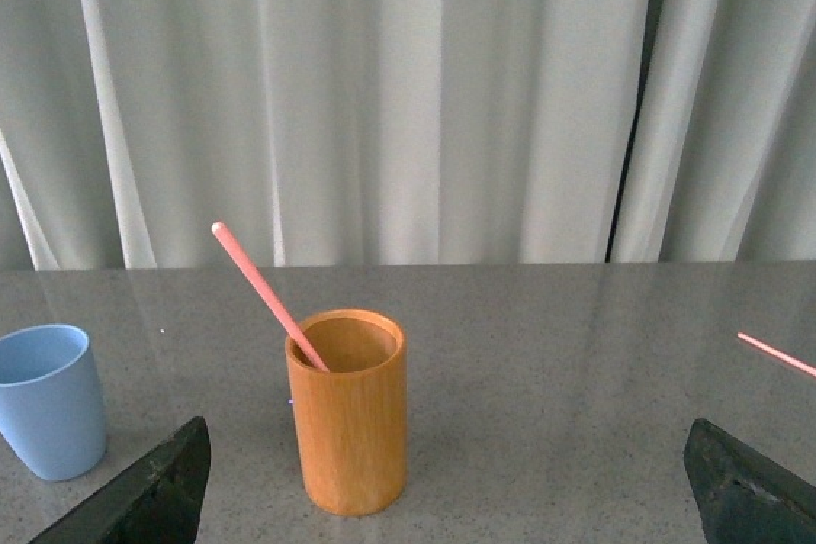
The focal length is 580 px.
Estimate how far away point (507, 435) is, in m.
0.485
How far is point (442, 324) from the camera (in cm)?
64.0
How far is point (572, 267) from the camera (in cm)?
76.0
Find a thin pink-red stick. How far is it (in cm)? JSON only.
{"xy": [219, 231], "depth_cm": 32.1}
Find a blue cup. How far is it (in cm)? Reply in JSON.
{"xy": [48, 412], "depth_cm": 39.9}
